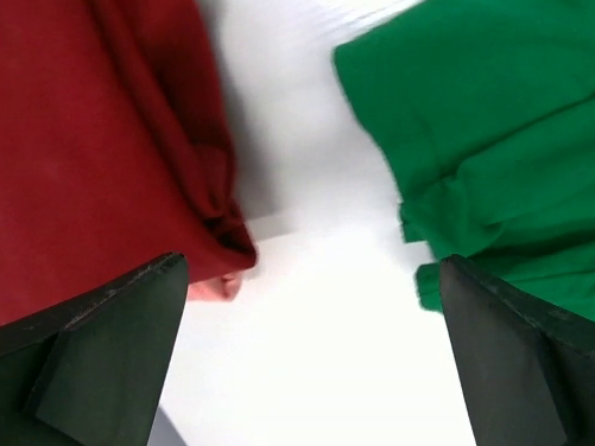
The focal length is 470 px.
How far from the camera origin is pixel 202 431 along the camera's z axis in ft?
1.281

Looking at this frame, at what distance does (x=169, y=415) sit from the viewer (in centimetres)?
40.1

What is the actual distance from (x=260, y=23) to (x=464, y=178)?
3.98 inches

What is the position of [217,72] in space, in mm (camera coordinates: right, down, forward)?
(-35, -66, 204)

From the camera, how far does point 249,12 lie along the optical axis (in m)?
0.184

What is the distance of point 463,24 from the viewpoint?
0.486 feet

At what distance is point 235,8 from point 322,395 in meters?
0.227

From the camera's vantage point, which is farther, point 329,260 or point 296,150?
point 329,260

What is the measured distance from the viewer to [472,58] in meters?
0.152

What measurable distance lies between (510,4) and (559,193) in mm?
67

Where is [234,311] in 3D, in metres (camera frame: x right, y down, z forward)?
(-0.038, 0.054, 0.290)

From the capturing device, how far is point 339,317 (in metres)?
0.252

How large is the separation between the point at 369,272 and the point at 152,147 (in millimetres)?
115

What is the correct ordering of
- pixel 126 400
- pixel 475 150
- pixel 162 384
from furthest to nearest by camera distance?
pixel 475 150, pixel 162 384, pixel 126 400

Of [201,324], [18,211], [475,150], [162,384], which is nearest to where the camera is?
[162,384]

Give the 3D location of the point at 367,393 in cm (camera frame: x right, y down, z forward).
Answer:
(4.1, 10.0, 27.4)

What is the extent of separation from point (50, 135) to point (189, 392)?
0.247 metres

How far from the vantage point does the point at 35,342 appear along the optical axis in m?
0.079

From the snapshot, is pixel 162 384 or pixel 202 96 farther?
pixel 202 96

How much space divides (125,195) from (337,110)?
90 mm

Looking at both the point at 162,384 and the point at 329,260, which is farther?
the point at 329,260

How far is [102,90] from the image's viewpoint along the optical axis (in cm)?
16.6

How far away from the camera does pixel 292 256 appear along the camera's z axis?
24.4 cm
